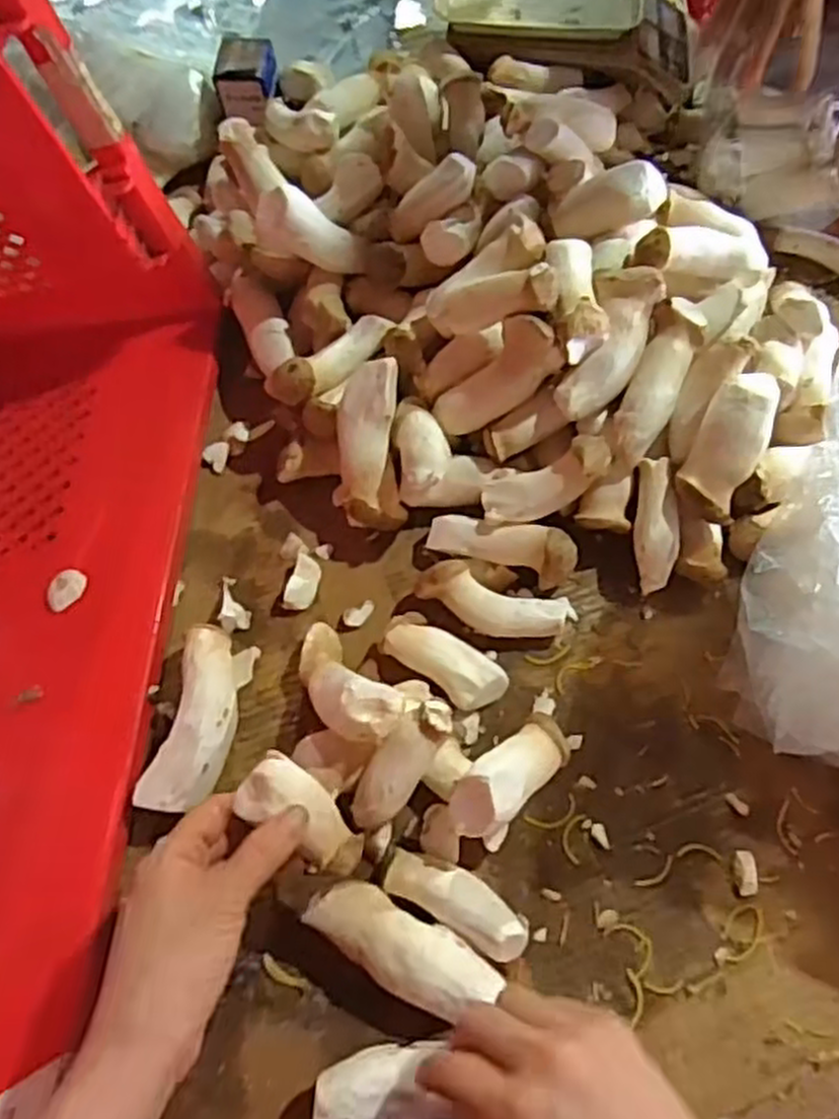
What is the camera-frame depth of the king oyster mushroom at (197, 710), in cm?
50.0
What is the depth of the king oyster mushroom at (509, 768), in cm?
46.9
